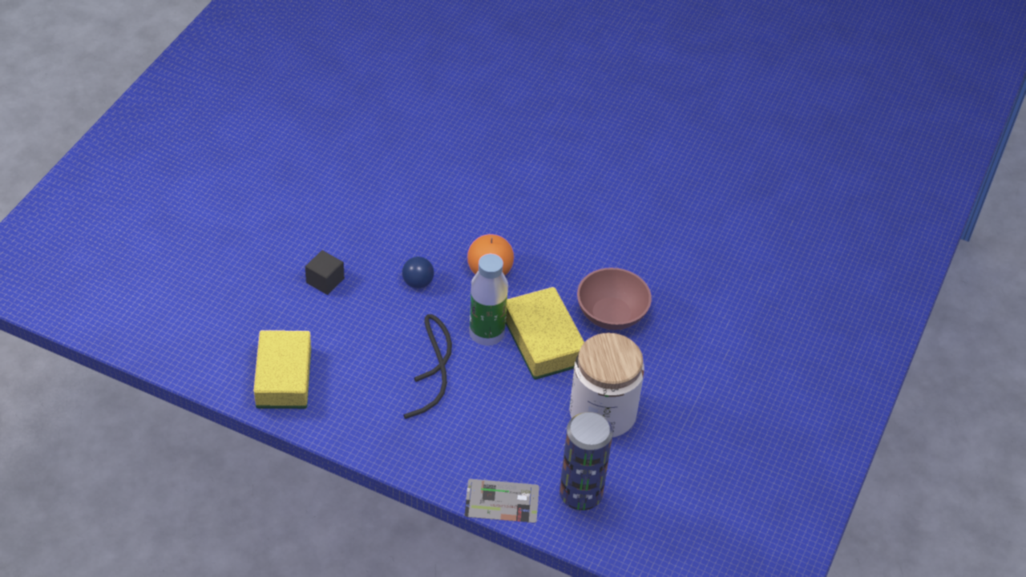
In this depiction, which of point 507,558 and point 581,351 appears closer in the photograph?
point 581,351

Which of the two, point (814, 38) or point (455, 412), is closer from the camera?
point (455, 412)

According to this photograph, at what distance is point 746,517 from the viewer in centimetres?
195.1

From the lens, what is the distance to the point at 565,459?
1.891 metres

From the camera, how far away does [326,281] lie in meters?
2.125

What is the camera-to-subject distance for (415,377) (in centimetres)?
205.7

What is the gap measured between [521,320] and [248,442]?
0.831 m

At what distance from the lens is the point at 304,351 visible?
6.687 feet

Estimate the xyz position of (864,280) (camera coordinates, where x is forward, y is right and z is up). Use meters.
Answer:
(2.208, 0.477, 0.010)

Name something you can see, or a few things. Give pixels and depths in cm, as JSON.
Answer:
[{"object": "bottle", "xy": [488, 301], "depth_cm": 203.7}, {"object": "can", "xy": [585, 460], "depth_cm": 186.3}]

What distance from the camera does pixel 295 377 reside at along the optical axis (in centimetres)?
201.0

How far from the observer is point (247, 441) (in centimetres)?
274.6

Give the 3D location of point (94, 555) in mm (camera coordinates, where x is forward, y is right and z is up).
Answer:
(2589, -666, -425)

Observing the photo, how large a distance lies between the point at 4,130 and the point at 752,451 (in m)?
1.833

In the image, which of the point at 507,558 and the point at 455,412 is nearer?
the point at 455,412

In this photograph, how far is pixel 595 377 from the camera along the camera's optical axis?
1.935 m

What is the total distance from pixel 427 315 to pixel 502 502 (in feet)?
0.982

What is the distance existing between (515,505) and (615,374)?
0.196 m
